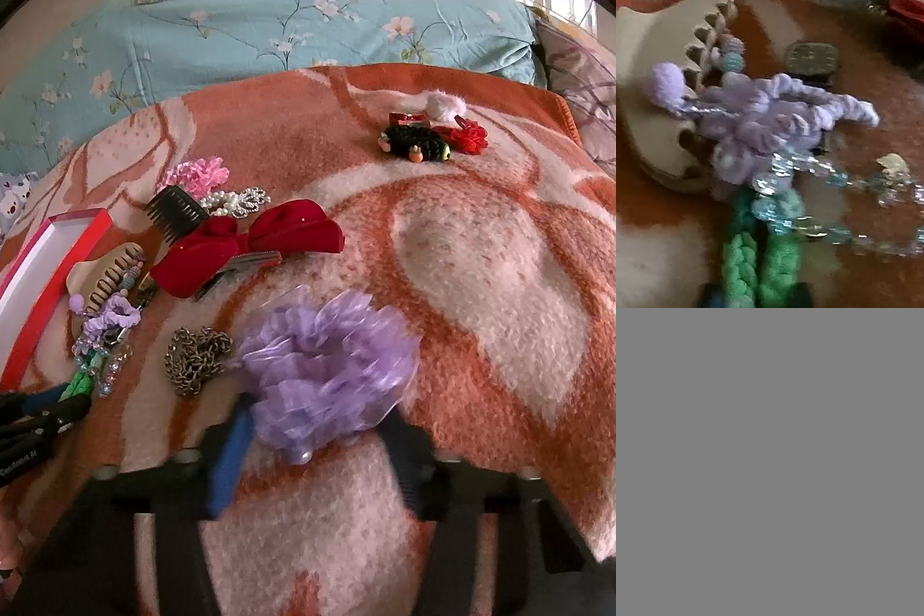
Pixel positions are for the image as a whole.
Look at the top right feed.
How far into the scene is point <814, 246>, counting from the camera? Approximately 4.3 in.
Tell me the distance from the viewpoint to point <641, 171>. Approximately 4.6 in.
How far from the camera would you say point <832, 72> is? Approximately 6.1 in.
